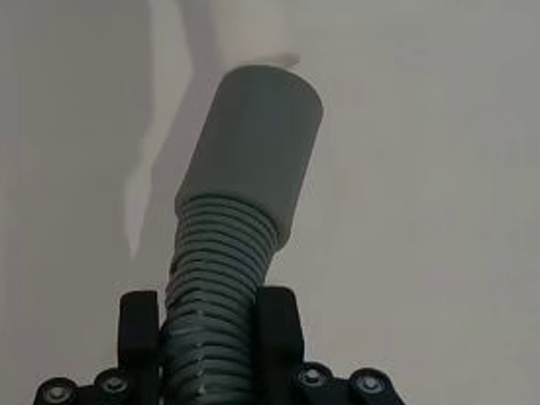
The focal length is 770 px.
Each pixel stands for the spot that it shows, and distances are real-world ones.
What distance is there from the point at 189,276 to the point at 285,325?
0.077ft

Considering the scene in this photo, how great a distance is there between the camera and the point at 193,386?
15.6 centimetres

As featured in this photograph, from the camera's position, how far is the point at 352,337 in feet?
0.948

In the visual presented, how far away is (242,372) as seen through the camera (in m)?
0.160

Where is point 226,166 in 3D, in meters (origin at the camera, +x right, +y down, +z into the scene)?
(-0.010, -0.008, 0.178)

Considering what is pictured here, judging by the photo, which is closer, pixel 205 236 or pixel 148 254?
pixel 205 236

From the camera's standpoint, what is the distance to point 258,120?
18.4cm

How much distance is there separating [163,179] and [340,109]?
105 mm

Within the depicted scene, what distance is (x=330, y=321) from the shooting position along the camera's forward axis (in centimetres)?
28.5

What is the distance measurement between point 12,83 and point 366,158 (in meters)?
0.152

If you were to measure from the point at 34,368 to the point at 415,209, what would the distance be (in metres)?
0.181

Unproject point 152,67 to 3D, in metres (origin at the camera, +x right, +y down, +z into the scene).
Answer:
(-0.039, -0.045, 0.255)

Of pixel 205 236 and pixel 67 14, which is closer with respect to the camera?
pixel 205 236

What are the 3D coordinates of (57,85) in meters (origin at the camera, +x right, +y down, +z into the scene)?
(-0.066, -0.037, 0.237)

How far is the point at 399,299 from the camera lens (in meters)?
0.310

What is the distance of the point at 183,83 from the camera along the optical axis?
0.852 ft

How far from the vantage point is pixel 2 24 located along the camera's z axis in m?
0.231

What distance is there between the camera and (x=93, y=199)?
23.3cm

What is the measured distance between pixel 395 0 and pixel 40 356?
226 mm

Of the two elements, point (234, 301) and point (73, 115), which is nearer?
point (234, 301)

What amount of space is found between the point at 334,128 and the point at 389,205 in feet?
0.126
